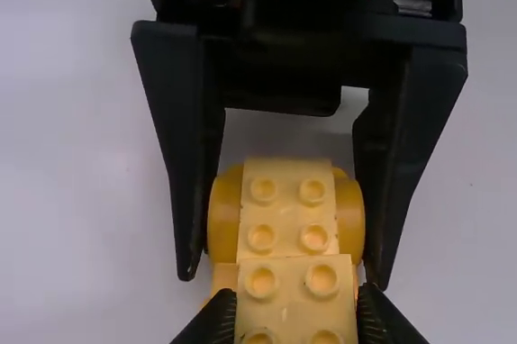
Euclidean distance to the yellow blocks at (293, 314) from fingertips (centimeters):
0.4
